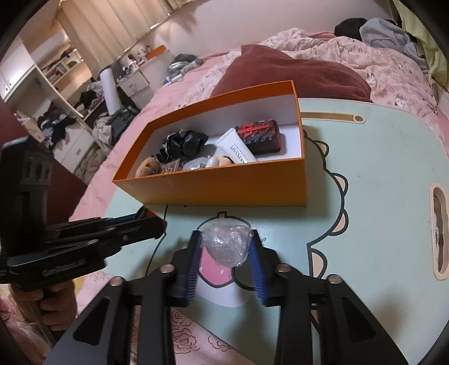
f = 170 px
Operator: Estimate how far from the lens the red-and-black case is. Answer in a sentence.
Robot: It's 19.0 centimeters away.
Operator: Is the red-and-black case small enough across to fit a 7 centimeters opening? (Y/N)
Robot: Y
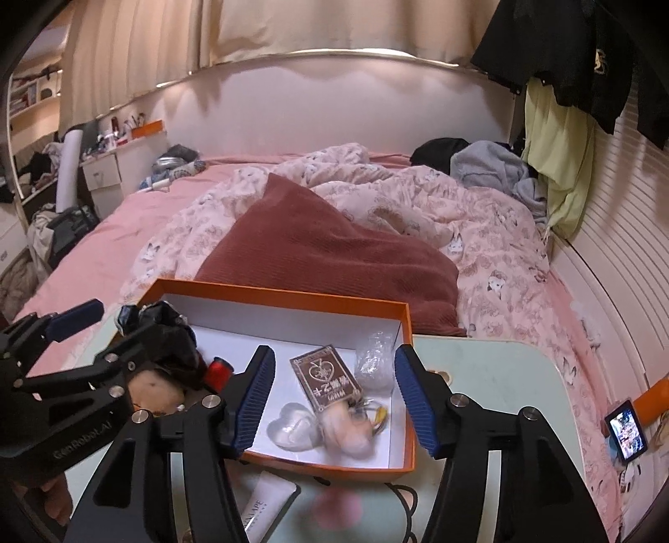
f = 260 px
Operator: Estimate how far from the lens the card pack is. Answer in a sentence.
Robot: It's 19.3 centimeters away.
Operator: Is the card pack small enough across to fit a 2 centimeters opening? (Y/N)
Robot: N
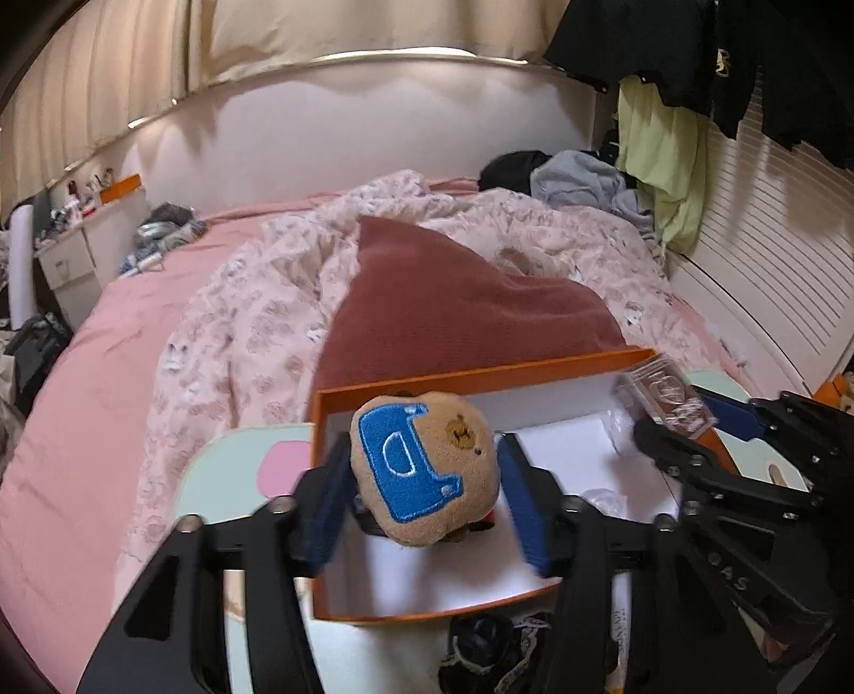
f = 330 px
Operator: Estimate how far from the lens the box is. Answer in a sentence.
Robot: It's 19.5 centimeters away.
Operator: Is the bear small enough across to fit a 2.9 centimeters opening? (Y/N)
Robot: N
